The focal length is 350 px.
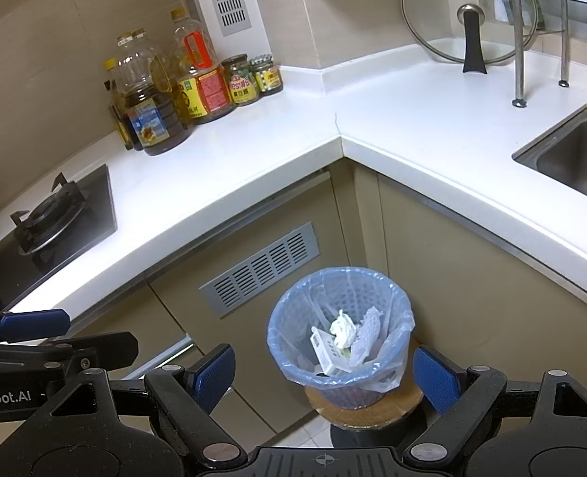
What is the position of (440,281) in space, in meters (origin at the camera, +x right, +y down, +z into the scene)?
(0.237, 0.068, 0.533)

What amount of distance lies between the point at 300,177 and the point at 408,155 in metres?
0.172

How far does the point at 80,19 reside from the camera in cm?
67.2

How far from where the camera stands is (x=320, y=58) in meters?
0.697

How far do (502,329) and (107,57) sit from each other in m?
1.071

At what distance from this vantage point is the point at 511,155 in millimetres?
403

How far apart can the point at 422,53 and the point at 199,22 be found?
1.896 feet

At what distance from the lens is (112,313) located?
19.53 inches

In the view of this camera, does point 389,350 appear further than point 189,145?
No

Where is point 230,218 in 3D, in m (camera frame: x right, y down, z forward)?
(-0.096, -0.032, 0.534)

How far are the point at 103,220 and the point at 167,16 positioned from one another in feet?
2.034

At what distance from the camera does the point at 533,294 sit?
351mm

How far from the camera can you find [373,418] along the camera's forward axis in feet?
2.014

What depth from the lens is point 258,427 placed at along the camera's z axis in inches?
33.78

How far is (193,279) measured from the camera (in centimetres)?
55.4

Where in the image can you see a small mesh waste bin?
(342,340)

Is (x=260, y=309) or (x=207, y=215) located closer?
(x=207, y=215)

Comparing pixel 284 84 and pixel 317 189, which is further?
pixel 284 84
